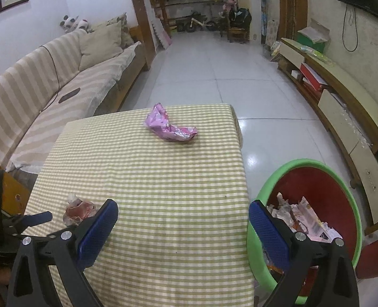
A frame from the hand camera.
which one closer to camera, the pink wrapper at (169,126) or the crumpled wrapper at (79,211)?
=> The crumpled wrapper.
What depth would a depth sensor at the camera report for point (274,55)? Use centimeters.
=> 159.6 cm.
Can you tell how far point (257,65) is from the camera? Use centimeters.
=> 158.8 cm.
